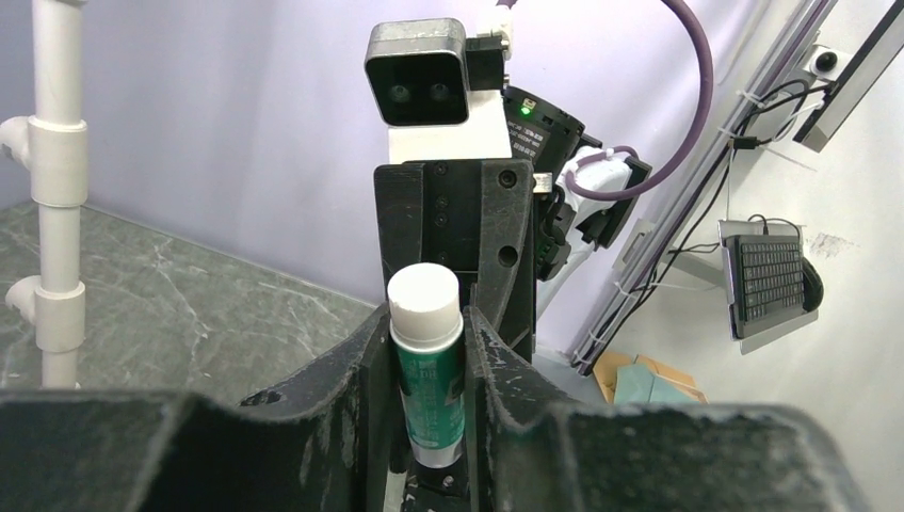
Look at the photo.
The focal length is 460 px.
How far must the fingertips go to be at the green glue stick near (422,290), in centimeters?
3.8

